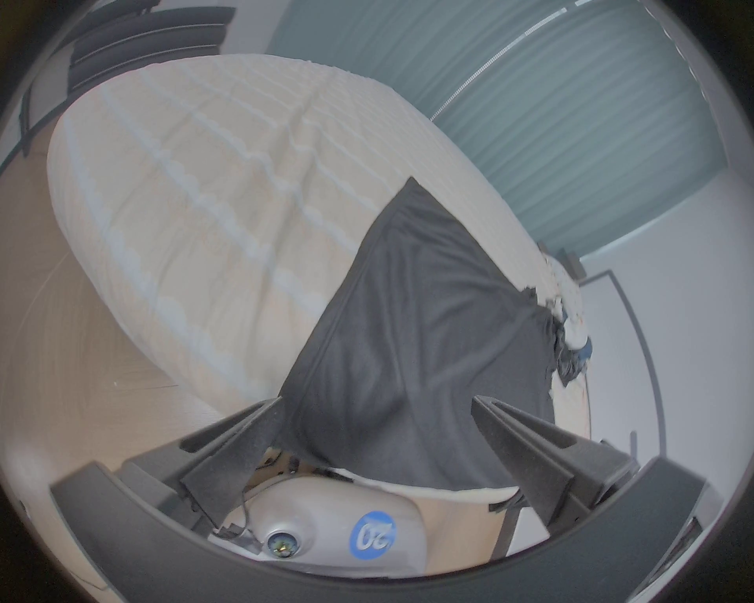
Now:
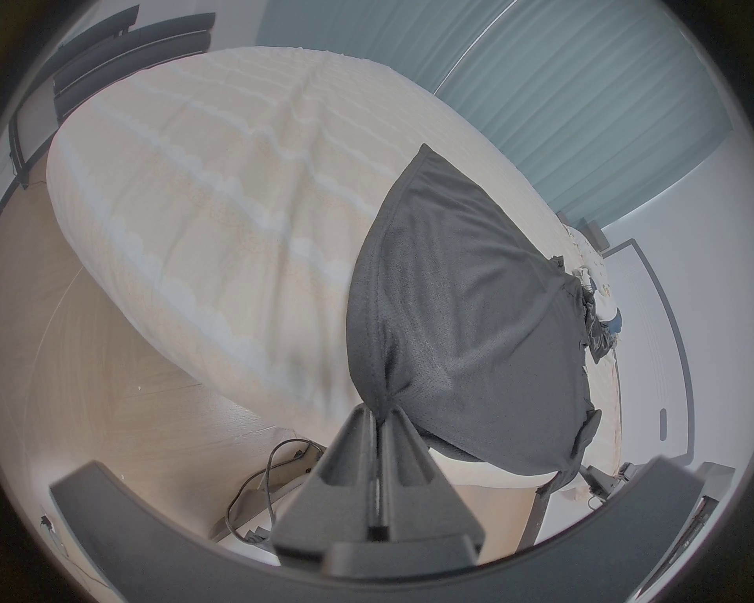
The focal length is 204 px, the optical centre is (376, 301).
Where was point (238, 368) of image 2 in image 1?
[221, 380]
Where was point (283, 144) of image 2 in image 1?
[277, 173]
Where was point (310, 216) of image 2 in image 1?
[294, 248]
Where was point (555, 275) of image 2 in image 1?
[525, 305]
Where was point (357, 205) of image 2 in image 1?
[337, 239]
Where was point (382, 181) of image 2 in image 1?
[364, 215]
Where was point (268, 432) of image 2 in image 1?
hidden
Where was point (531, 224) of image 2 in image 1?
[508, 257]
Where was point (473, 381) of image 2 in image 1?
[428, 406]
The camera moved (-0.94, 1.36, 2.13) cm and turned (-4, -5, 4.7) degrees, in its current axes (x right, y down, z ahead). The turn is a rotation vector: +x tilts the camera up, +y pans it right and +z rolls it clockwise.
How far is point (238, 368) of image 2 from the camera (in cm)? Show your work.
Match in image 1: (221, 380)
Lens distortion: too large to triangulate
Depth ≈ 9.8 cm
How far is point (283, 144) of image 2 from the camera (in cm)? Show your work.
Match in image 1: (277, 173)
Lens distortion: too large to triangulate
Depth ≈ 15.4 cm
